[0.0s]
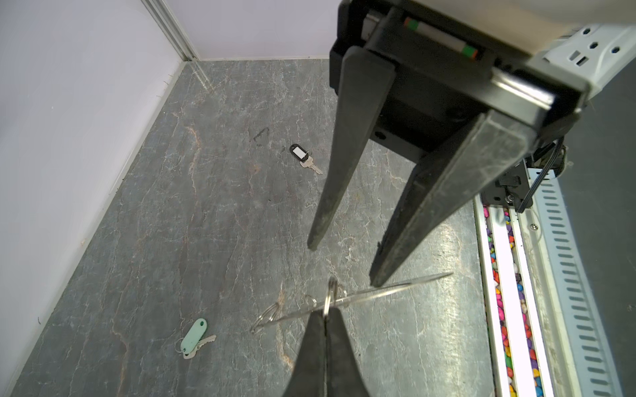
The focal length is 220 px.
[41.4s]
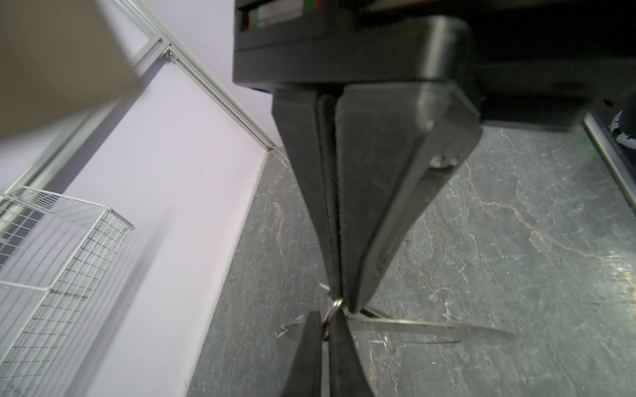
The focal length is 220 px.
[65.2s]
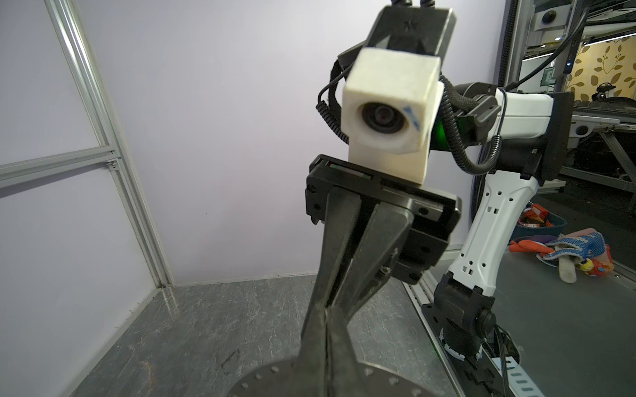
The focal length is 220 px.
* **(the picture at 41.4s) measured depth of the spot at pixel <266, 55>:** 6.2 cm.
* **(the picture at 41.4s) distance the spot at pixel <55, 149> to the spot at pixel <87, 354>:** 34.6 cm.
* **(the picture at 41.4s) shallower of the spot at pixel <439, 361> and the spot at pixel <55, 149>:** The spot at pixel <439, 361>.
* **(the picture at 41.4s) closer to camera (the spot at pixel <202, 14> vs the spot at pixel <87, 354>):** The spot at pixel <87, 354>.
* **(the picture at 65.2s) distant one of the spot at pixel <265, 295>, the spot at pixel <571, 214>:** The spot at pixel <571, 214>.
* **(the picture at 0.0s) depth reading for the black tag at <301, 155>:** 46.0 cm.
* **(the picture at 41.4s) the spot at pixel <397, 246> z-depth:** 8.5 cm.
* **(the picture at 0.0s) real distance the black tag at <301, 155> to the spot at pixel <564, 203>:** 45.2 cm.
